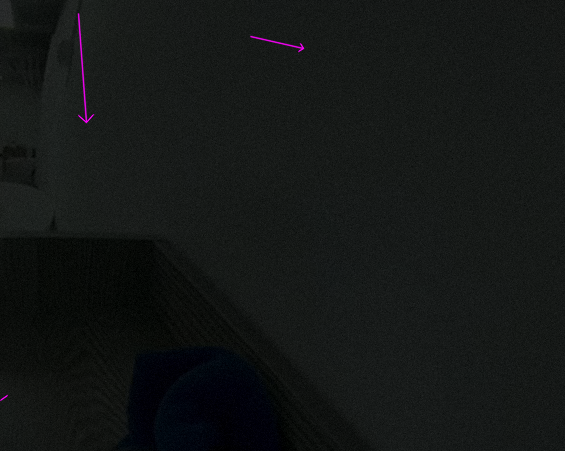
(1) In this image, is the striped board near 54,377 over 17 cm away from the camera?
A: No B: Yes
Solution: A
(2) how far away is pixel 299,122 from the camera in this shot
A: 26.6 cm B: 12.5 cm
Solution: B
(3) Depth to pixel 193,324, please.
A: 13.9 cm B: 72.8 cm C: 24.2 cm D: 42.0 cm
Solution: A
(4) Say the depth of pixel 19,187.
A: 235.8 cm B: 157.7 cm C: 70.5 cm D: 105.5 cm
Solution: D
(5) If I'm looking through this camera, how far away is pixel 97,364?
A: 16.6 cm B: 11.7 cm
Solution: B
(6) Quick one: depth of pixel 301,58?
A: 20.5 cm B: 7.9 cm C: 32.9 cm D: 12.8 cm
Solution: D
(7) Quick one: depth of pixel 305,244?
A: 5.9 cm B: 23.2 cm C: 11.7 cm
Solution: C
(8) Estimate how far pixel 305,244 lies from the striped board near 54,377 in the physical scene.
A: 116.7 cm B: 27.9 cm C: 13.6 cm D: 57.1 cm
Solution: C
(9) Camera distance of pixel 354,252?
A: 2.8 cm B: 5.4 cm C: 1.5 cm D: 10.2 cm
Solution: D
